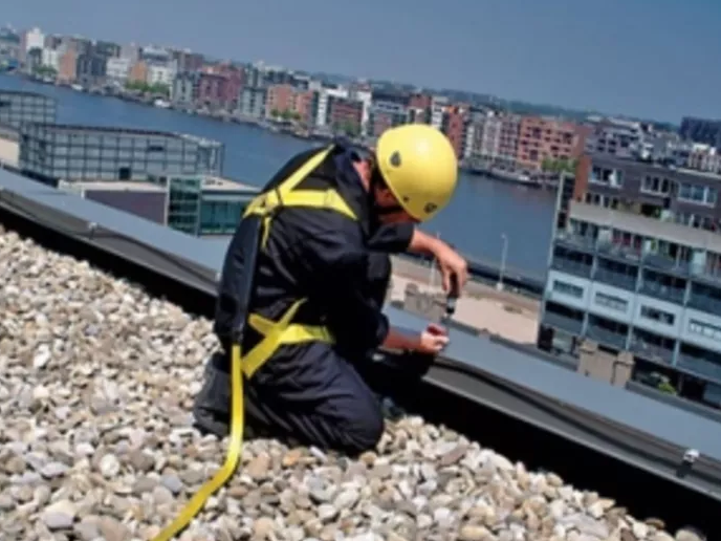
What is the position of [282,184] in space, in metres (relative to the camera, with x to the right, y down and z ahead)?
(-0.23, -0.25, 3.18)

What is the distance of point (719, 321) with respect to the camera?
1238 inches

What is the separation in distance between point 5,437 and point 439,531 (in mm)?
1265

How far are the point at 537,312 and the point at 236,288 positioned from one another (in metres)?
34.1

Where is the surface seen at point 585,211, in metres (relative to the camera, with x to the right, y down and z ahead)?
(7.30, -1.91, 34.97)

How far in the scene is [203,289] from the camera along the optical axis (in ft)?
14.7

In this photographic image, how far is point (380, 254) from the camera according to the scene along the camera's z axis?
10.3 feet

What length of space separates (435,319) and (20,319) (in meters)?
1.66

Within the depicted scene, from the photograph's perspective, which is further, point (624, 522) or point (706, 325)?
point (706, 325)

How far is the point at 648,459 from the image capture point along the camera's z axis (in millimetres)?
2925

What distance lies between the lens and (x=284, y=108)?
8041cm

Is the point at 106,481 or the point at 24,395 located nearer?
the point at 106,481

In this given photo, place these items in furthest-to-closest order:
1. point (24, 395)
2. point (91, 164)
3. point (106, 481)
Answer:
point (91, 164) > point (24, 395) > point (106, 481)

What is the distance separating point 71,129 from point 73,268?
16.1 meters

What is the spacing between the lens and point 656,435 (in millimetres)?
2912

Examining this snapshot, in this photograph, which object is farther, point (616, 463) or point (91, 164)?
point (91, 164)

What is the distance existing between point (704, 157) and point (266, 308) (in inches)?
1908

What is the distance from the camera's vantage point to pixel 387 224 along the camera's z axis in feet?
10.3

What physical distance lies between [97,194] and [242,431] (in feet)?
46.6

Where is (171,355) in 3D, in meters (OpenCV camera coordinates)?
(-0.71, 0.32, 3.99)

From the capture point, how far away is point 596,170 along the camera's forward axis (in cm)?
3641

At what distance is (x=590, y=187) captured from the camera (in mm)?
36195

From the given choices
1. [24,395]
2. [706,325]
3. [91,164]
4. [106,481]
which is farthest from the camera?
[706,325]
